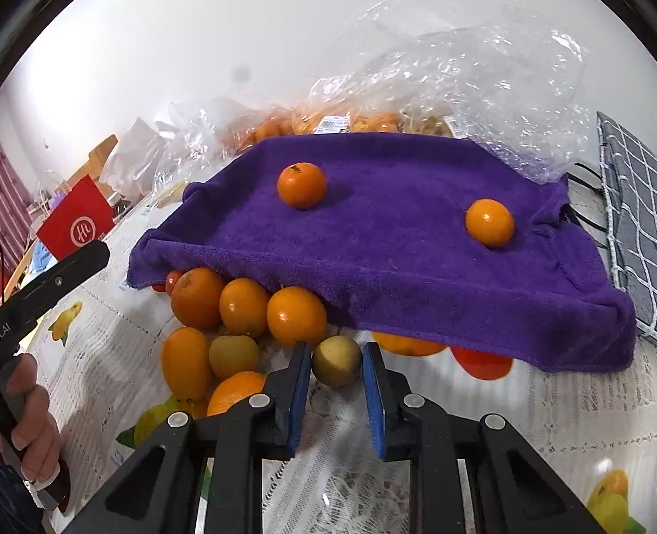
[request] Where along the depth axis is pixel (x=136, y=434), counting from the camera?
a: 0.33 metres
b: 0.11 metres
c: 0.19 metres
[reply] b
[request] If you measured from the camera, would pixel (x=487, y=429) or pixel (x=306, y=347) be closer?
a: pixel (x=487, y=429)
b: pixel (x=306, y=347)
[reply] a
[request] What depth does the camera see pixel (x=508, y=199) at?
a: 0.37 metres
b: 0.20 metres
[reply] b
